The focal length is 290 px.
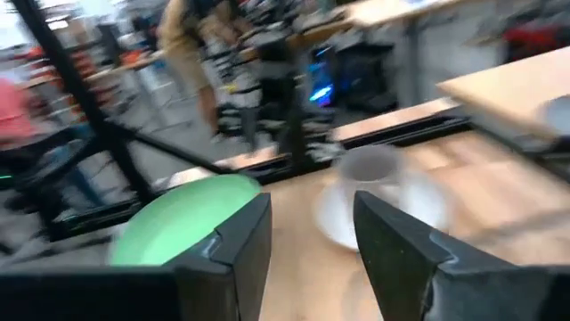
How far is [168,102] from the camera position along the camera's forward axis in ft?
11.247

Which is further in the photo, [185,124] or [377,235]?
[185,124]

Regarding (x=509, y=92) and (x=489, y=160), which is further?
(x=509, y=92)

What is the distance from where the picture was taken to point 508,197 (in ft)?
1.439

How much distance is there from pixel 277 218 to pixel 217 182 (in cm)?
13.4

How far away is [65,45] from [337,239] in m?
0.564

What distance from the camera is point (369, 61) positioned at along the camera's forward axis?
2.945 metres

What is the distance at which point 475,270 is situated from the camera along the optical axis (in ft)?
0.179

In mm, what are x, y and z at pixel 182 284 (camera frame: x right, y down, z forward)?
(-13, 15, 36)

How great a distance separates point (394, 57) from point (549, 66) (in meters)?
2.395

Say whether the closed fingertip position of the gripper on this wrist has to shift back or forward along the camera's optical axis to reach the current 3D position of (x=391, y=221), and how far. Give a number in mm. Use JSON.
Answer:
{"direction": "back", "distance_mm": 30}

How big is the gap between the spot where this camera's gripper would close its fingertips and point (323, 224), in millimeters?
388

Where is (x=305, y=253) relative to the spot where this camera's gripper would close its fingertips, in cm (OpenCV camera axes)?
(2.1, 12.9, 34.9)

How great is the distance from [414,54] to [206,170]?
8.940 feet

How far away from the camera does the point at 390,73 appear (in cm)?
296.8

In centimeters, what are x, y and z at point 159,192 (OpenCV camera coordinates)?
(-30.0, 7.8, 69.3)

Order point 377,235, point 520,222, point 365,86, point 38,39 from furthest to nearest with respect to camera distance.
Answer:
point 365,86, point 38,39, point 520,222, point 377,235

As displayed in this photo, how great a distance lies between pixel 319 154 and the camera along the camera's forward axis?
2.102 feet

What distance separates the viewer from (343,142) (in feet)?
2.274

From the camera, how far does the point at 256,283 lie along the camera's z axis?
0.252 ft

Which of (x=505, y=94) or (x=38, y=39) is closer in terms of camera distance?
(x=38, y=39)

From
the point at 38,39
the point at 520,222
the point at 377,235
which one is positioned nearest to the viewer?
the point at 377,235

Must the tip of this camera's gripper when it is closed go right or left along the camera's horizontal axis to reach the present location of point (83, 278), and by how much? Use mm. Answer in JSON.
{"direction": "left", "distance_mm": 35}

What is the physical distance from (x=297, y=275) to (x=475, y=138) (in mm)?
455

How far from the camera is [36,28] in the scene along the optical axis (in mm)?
472

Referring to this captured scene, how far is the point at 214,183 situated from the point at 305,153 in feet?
0.653

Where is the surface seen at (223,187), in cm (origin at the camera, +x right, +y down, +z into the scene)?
(-11.9, 5.3, 55.4)
